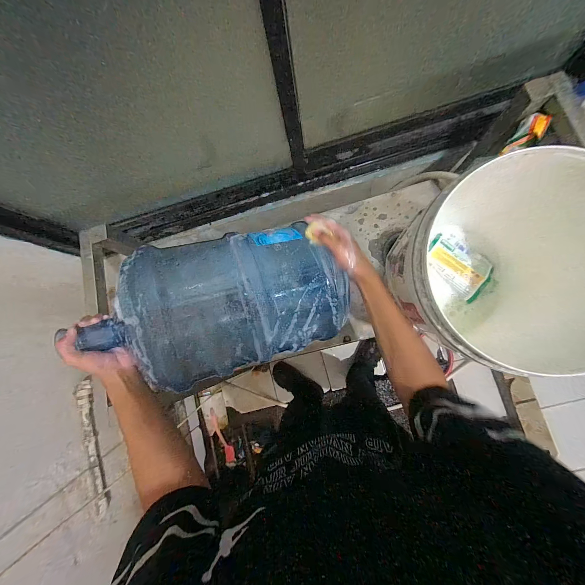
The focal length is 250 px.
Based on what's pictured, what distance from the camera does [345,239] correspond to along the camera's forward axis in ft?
1.452

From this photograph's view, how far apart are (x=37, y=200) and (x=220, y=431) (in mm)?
1378

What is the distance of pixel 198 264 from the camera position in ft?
1.312

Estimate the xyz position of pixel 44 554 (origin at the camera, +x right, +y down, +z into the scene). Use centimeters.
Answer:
(-64.0, 67.6, 65.7)

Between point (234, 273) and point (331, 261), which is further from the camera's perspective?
point (331, 261)

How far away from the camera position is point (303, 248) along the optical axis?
1.510 ft

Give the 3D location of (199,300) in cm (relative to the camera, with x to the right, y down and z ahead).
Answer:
(-14.1, 1.1, 38.6)

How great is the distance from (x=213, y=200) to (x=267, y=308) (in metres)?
0.464

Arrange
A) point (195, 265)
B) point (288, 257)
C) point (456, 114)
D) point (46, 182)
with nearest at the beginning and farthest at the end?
point (195, 265) < point (288, 257) < point (46, 182) < point (456, 114)

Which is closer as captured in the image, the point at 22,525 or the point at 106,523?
the point at 22,525

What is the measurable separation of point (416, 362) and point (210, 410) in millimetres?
1382

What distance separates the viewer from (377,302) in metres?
0.426

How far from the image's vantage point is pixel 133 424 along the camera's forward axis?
0.403 metres

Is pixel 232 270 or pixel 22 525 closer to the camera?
pixel 232 270

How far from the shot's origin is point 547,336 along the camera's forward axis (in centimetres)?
47.1

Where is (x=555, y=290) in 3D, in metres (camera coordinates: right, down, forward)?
(0.484, -0.004, 0.469)

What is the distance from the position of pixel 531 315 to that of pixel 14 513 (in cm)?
131.6

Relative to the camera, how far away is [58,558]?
2.250 feet

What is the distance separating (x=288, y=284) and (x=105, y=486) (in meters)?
0.991

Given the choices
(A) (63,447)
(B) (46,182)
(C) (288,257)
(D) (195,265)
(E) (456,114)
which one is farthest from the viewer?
(A) (63,447)

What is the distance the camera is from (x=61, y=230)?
0.657 m

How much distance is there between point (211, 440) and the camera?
1470mm

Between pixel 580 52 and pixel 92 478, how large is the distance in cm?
174.1
